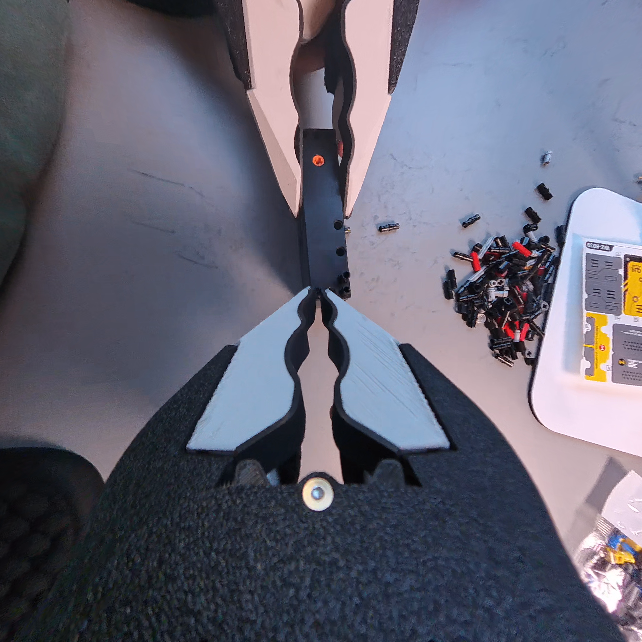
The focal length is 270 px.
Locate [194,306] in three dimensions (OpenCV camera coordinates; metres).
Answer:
(-0.095, -0.011, 0.202)

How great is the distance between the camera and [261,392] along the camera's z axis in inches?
3.06

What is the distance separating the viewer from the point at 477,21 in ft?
0.81

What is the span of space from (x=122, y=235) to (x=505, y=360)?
31.8cm

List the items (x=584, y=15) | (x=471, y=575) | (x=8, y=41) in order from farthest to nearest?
(x=584, y=15) → (x=8, y=41) → (x=471, y=575)

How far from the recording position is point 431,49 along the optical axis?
0.781ft

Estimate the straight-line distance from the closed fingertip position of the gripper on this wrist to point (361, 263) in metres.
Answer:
0.08

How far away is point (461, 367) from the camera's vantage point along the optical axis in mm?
228

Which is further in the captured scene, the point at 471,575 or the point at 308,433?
the point at 308,433

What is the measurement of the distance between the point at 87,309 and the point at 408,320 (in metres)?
0.24

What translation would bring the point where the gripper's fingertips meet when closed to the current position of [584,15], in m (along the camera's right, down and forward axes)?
(0.256, -0.281, 0.108)

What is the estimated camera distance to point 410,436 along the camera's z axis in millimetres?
66

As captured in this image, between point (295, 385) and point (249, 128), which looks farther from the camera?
point (249, 128)

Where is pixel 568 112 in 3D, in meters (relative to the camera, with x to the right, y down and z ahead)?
(0.233, -0.196, 0.253)

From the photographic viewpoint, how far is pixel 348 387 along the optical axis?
80mm

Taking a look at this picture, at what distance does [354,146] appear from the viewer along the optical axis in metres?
0.15

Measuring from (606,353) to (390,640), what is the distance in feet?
1.00

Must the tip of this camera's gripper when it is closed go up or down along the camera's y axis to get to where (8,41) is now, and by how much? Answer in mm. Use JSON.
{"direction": "up", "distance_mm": 148}

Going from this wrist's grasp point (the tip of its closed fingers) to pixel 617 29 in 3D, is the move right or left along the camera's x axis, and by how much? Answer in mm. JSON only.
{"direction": "right", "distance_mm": 291}

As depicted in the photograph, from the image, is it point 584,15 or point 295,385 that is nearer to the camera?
point 295,385

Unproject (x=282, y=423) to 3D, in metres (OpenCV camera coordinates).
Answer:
(-0.010, 0.026, 0.069)

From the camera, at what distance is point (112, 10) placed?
0.670 feet

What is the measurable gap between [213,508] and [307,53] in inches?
9.62

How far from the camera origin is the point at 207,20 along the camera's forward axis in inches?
8.40

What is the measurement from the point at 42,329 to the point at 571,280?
1.392 feet

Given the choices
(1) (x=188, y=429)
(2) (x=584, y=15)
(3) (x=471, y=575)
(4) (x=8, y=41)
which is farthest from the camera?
(2) (x=584, y=15)

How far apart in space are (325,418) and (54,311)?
210 millimetres
